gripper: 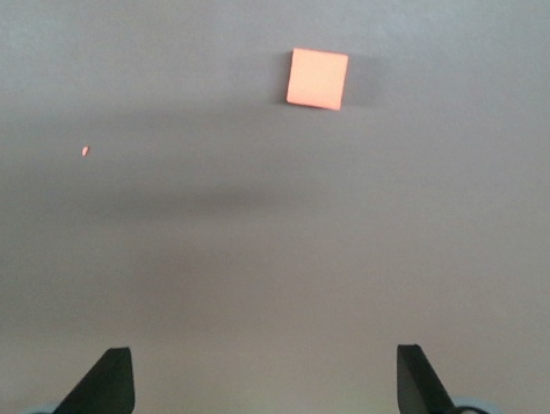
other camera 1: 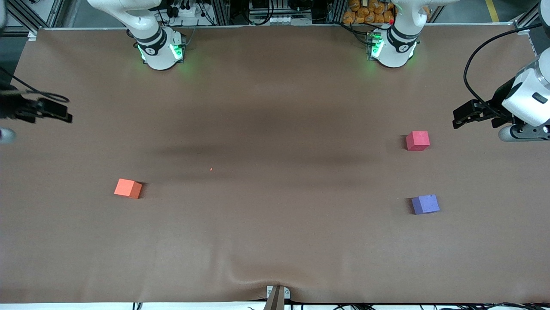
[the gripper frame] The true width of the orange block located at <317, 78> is 0.061 m.
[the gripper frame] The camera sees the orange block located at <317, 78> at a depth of 0.501 m.
